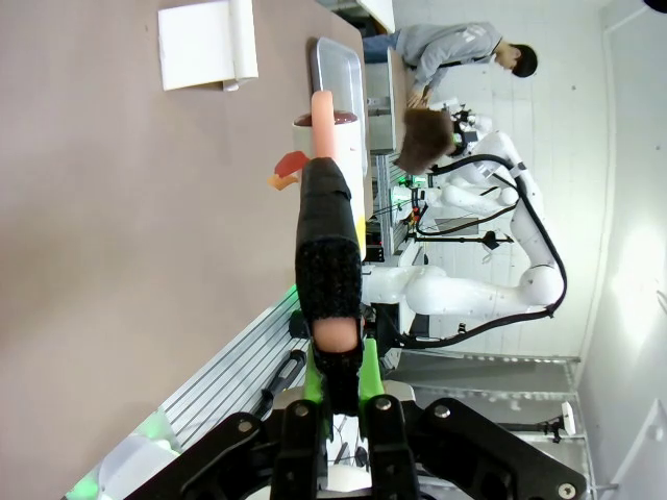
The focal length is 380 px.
> What distance is the spot at pixel column 420, row 149 from the camera at in centimetres?
roughly 76.3 centimetres
> How much farther than the shiny silver metal tray at column 341, row 73 is the spot at pixel column 554, row 339 from the camera in centimetres?
roughly 303.8 centimetres
> I'm trying to figure out how much farther back the spot at pixel column 574, row 211 is than the matte brownish-taupe worktop at column 126, row 228. Any idea in centimetres?
roughly 308.1 centimetres
> Depth estimate for the white folded card stand at column 202, row 43, please. Give it in centimetres.
roughly 35.8 centimetres
> What's the camera depth reading for the spot at pixel column 206, row 217 in centimetres?
roughly 46.7 centimetres
> distance camera the spot at pixel column 256, row 186
Give it in centimetres.
roughly 57.1 centimetres
> What's the distance from my viewpoint to the spot at pixel column 374, row 441 in centimetres?
roughly 9.3 centimetres
